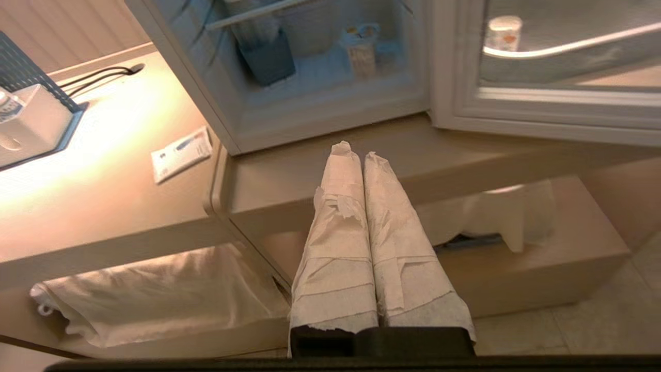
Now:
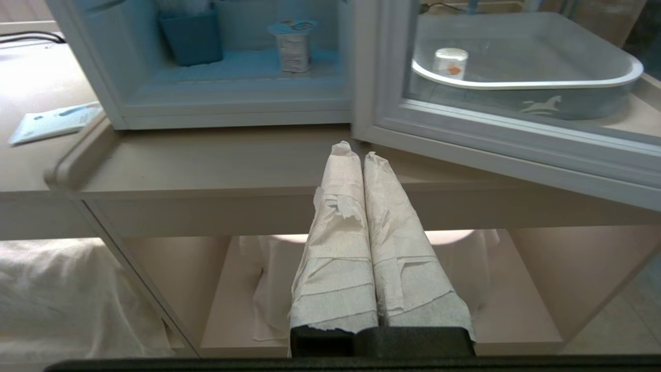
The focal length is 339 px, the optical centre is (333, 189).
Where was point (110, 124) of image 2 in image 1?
[227, 152]
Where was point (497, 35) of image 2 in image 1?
out of view
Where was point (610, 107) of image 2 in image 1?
out of view
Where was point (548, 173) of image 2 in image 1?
[617, 135]
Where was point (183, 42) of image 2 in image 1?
[263, 67]
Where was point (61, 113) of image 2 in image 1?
[177, 147]
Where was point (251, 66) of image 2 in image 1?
[324, 74]
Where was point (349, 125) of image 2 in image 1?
[426, 115]
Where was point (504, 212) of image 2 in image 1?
[574, 164]
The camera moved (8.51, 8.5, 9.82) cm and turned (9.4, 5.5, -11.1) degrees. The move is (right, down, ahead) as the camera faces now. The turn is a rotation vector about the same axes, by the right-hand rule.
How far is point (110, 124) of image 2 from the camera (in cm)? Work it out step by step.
Same point in image 1: (227, 152)
Lens distortion: small
Corrected for the turn = (227, 152) rotated by (-9.4, -5.5, 11.1) degrees = (195, 184)
Disparity in x = 195 − 110 = 85 px
Pixels from centre = 195 − 333 = -138 px
Depth = (focal length × move right − pixels from centre × move ahead) / disparity = (339 × 8.51 − (-138) × 9.82) / 85 = (2884.89 − (-1355.16)) / 85 = 4240.05 / 85 = 49.9 cm
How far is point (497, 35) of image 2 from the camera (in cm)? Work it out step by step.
Same point in image 1: out of view, so can't triangulate
Estimated depth ≈ 72.1 cm
